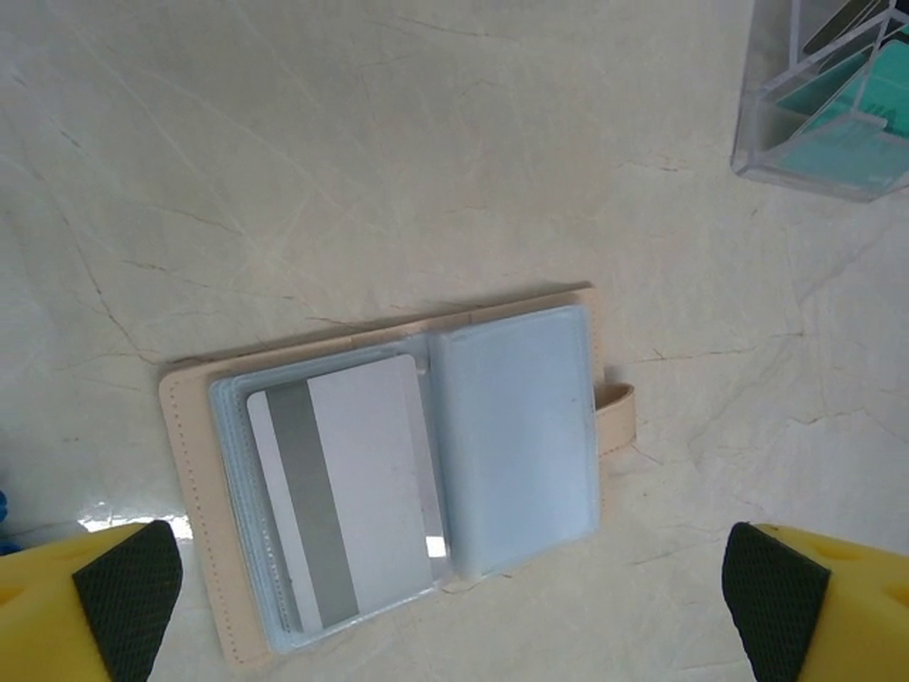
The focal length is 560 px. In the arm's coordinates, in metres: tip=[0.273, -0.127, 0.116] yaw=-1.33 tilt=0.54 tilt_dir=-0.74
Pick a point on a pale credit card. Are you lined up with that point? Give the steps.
Pale credit card: pixel (357, 485)
Where the gripper would land: (314, 412)
Offset right in the picture ~ 0.013 m
Offset up in the picture ~ -0.026 m
Picture right, in the arm's axes = (cos(yaw), sin(yaw)) = (cos(-1.33), sin(-1.33)) = (0.238, -0.971)
Picture up, in the arm's axes = (-sin(yaw), cos(yaw)) = (0.971, 0.238)
Move = offset right * picture right + offset up * picture up = 0.013 * (0.238, -0.971) + (-0.026) * (0.971, 0.238) = (-0.022, -0.019) m
Target = tip + move = (0.273, -0.127) + (-0.022, -0.019) = (0.251, -0.146) m
Distance to move = sqrt((-0.022)**2 + (-0.019)**2) = 0.029 m
Lined up (within 0.02 m)? 0.029 >= 0.02, so no
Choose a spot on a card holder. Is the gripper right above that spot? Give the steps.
Card holder: pixel (192, 471)
Where the gripper would land: (314, 412)
Offset right in the picture ~ -0.036 m
Offset up in the picture ~ -0.016 m
Picture right, in the arm's axes = (cos(yaw), sin(yaw)) = (cos(-1.33), sin(-1.33)) = (0.238, -0.971)
Picture up, in the arm's axes = (-sin(yaw), cos(yaw)) = (0.971, 0.238)
Move = offset right * picture right + offset up * picture up = -0.036 * (0.238, -0.971) + (-0.016) * (0.971, 0.238) = (-0.024, 0.031) m
Target = tip + move = (0.273, -0.127) + (-0.024, 0.031) = (0.249, -0.096) m
Distance to move = sqrt((-0.024)**2 + 0.031**2) = 0.039 m
Lined up (within 0.02 m)? 0.039 >= 0.02, so no
